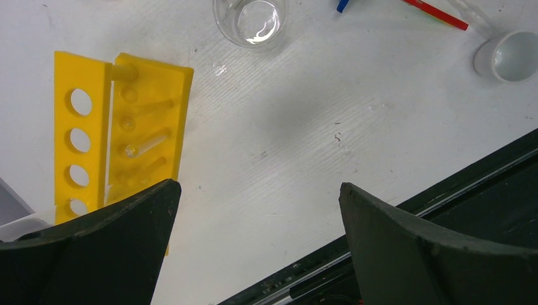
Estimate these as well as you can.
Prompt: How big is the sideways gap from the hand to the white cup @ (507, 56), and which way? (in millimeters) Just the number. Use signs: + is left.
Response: -230

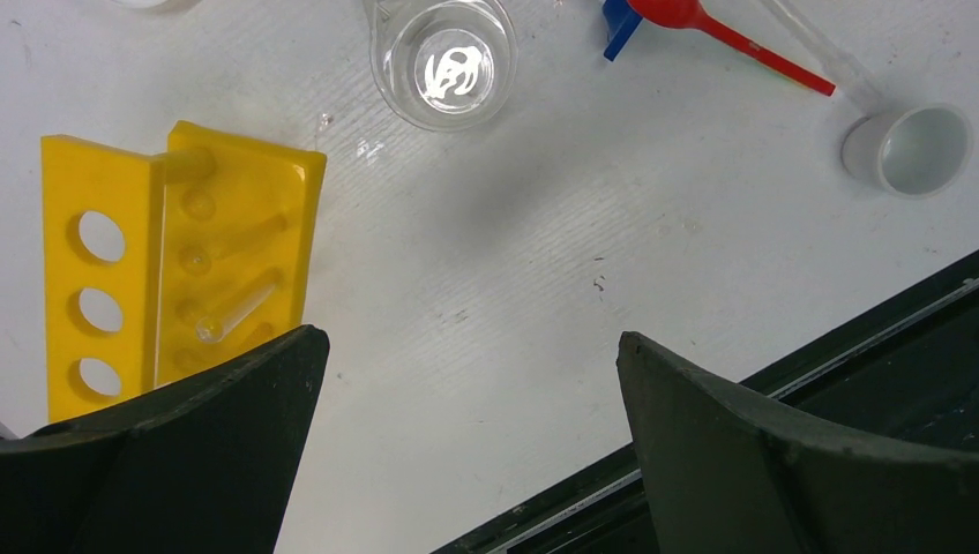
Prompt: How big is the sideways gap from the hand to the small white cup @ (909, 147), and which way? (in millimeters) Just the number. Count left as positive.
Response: -224

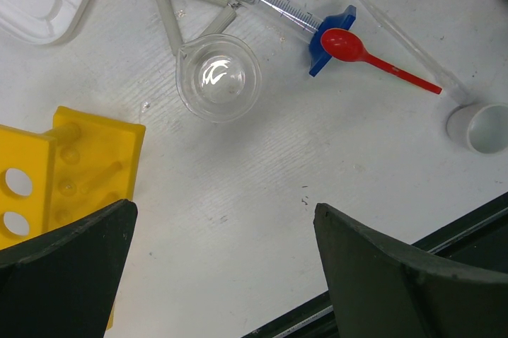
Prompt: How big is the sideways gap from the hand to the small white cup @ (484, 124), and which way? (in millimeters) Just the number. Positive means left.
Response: -227

